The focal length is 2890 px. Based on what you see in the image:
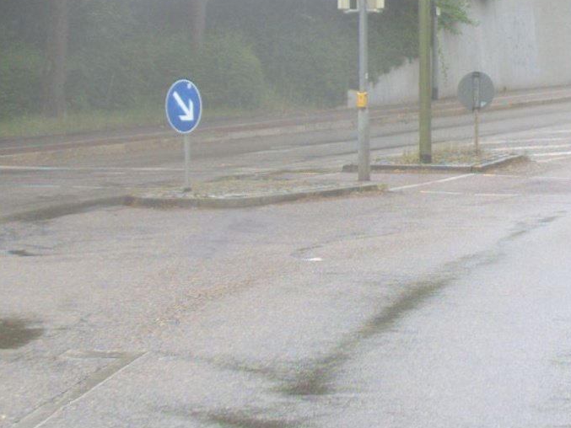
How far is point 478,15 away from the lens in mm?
73203

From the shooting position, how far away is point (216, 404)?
14.8 meters

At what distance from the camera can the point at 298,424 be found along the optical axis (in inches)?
551

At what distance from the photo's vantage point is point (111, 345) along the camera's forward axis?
17774 millimetres

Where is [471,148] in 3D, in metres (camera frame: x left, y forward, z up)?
(-2.81, 43.77, 0.99)

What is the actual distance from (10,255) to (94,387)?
451 inches

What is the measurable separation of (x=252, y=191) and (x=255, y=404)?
19430 millimetres

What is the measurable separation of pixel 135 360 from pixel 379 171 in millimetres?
23900

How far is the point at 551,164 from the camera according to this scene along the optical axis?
142 feet

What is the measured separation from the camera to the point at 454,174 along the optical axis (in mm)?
40592

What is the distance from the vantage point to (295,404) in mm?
14957

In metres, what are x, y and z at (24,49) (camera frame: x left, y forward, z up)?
(5.07, 56.10, 3.18)

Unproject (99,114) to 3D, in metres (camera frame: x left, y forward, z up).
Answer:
(3.80, 59.09, 2.03)

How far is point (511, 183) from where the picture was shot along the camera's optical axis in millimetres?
38994

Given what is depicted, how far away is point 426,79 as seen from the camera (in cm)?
6934
